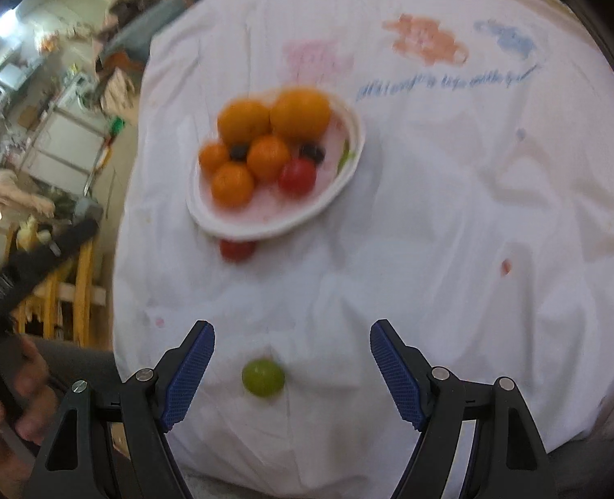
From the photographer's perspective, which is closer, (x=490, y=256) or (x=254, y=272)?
(x=490, y=256)

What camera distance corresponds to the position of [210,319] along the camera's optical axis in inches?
8.57

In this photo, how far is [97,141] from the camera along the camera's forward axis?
1.72 metres

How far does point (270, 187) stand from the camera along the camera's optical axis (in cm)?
24.8

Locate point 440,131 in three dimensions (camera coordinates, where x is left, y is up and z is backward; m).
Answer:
(-0.124, 0.109, -0.189)

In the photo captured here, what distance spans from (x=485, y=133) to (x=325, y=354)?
24.3 centimetres

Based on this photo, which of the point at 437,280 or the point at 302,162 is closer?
the point at 437,280

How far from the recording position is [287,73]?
287 millimetres

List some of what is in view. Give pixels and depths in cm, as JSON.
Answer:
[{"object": "green grape", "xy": [262, 376], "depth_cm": 16.2}, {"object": "red cherry tomato", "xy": [297, 178], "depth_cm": 21.4}, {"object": "white oval plate", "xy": [342, 182], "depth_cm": 19.4}]

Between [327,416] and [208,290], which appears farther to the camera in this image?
[208,290]

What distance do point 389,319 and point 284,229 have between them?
4.10 inches

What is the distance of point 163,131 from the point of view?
0.32 m

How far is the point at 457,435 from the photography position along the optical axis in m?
0.04

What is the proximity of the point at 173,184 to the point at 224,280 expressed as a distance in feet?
0.51

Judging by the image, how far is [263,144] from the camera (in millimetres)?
225

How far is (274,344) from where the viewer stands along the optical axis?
0.19 m

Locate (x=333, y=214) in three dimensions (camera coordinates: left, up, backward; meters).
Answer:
(-0.022, 0.030, -0.212)

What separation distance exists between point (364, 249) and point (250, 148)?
153 mm
